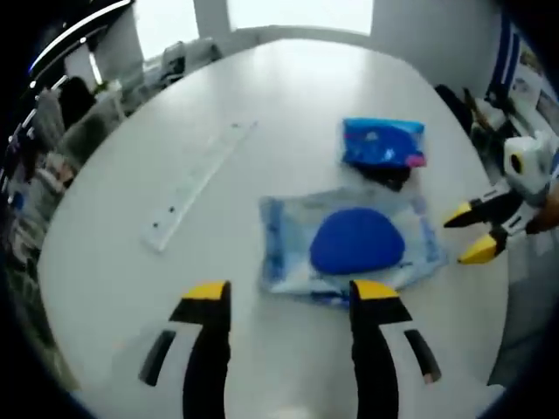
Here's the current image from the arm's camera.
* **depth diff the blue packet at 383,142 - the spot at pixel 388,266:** 2.4 inches
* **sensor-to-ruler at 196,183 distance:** 9.8 inches
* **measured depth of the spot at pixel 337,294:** 6.1 inches
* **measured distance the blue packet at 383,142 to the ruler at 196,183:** 10.8 inches
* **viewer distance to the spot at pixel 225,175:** 10.0 inches
